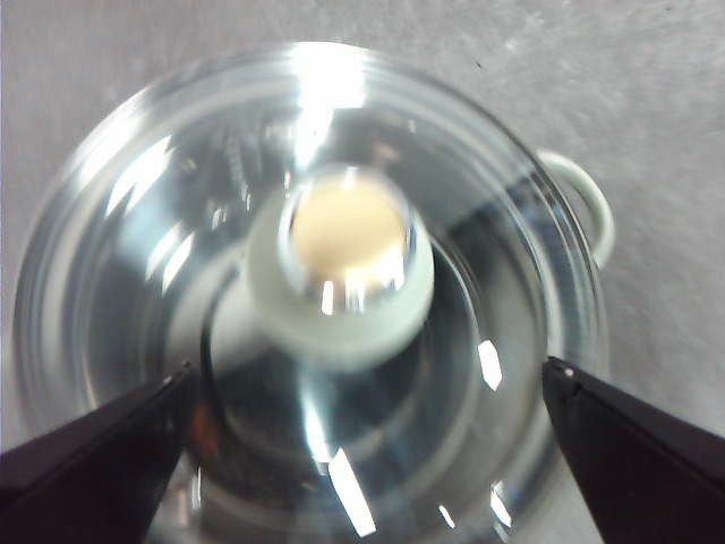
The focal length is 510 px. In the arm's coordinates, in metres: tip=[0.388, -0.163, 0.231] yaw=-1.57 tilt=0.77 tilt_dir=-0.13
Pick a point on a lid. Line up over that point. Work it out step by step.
Lid: pixel (298, 220)
Where the gripper would land: (334, 442)
Offset right in the picture ≈ -0.022 m
Offset up in the picture ≈ 0.058 m
Picture right, in the arm's axes = (cos(yaw), sin(yaw)) = (cos(-1.57), sin(-1.57)) = (0.001, -1.000)
Picture up, in the arm's axes = (-sin(yaw), cos(yaw)) = (1.000, 0.001)
Move = offset right × picture right + offset up × picture up = -0.022 × (0.001, -1.000) + 0.058 × (1.000, 0.001) = (0.058, 0.022) m
Goal = tip + move = (0.388, -0.163) + (0.058, 0.022) = (0.446, -0.141) m
Length of the move = √(0.058² + 0.022²) = 0.062 m
Lined up already (within 0.02 m)? 0.062 ≥ 0.02, so no
